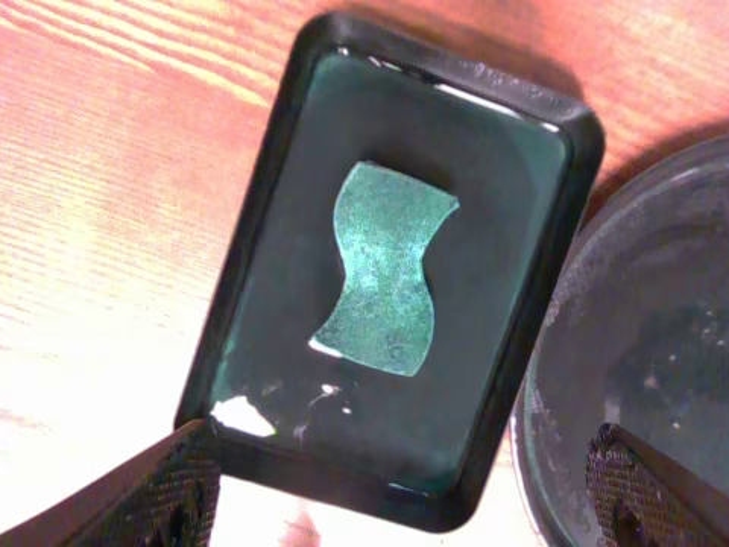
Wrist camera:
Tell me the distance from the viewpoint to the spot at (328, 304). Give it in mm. 320mm
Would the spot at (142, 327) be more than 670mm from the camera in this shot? no
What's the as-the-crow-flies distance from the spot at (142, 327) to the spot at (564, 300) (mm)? 274mm
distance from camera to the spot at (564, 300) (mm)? 319mm
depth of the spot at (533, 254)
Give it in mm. 316mm
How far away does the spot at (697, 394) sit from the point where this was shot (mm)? 323mm
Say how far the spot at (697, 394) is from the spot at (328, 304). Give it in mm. 262mm
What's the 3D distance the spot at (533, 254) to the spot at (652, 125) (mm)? 118mm
